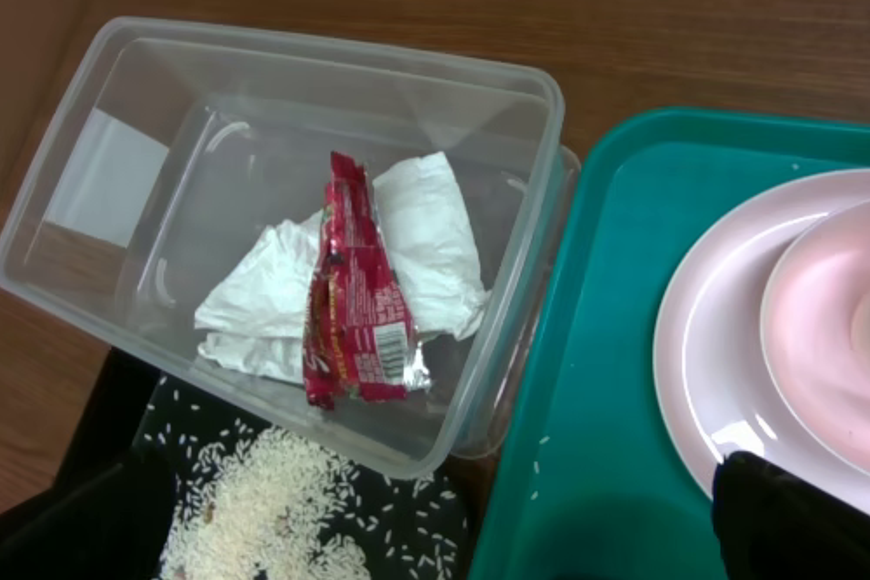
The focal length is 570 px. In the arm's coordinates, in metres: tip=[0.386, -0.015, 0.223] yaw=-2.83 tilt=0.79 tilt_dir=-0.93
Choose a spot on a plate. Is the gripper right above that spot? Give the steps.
Plate: pixel (726, 413)
Going straight down, the gripper lands at: (576, 451)
Offset right in the image ≈ 0.074 m
Offset up in the image ≈ 0.019 m
Image right, in the arm's axes = (cos(yaw), sin(yaw)) = (cos(-2.83), sin(-2.83)) = (-0.952, -0.307)
Image up, in the arm's axes = (-sin(yaw), cos(yaw)) = (0.307, -0.952)
Move = offset right × image right + offset up × image up = 0.074 × (-0.952, -0.307) + 0.019 × (0.307, -0.952) = (-0.065, -0.041) m
New position = tip + move = (0.386, -0.015) + (-0.065, -0.041) = (0.321, -0.056) m
Distance to move = √((-0.065)² + (-0.041)²) = 0.077 m
Lined up (within 0.02 m)? 0.077 ≥ 0.02, so no
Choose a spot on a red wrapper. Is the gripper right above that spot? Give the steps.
Red wrapper: pixel (359, 342)
Going straight down, the gripper lands at: (576, 451)
Offset right in the image ≈ -0.104 m
Offset up in the image ≈ 0.055 m
Image right, in the arm's axes = (cos(yaw), sin(yaw)) = (cos(-2.83), sin(-2.83)) = (-0.952, -0.307)
Image up, in the arm's axes = (-sin(yaw), cos(yaw)) = (0.307, -0.952)
Move = offset right × image right + offset up × image up = -0.104 × (-0.952, -0.307) + 0.055 × (0.307, -0.952) = (0.116, -0.020) m
New position = tip + move = (0.386, -0.015) + (0.116, -0.020) = (0.502, -0.035) m
Distance to move = √(0.116² + (-0.020)²) = 0.118 m
Lined up (within 0.02 m)? 0.118 ≥ 0.02, so no
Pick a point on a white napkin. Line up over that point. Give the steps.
White napkin: pixel (254, 307)
Going straight down, the gripper lands at: (576, 451)
Offset right in the image ≈ -0.166 m
Offset up in the image ≈ 0.075 m
Image right, in the arm's axes = (cos(yaw), sin(yaw)) = (cos(-2.83), sin(-2.83)) = (-0.952, -0.307)
Image up, in the arm's axes = (-sin(yaw), cos(yaw)) = (0.307, -0.952)
Move = offset right × image right + offset up × image up = -0.166 × (-0.952, -0.307) + 0.075 × (0.307, -0.952) = (0.181, -0.020) m
New position = tip + move = (0.386, -0.015) + (0.181, -0.020) = (0.567, -0.035) m
Distance to move = √(0.181² + (-0.020)²) = 0.182 m
Lined up already (within 0.02 m)? 0.182 ≥ 0.02, so no
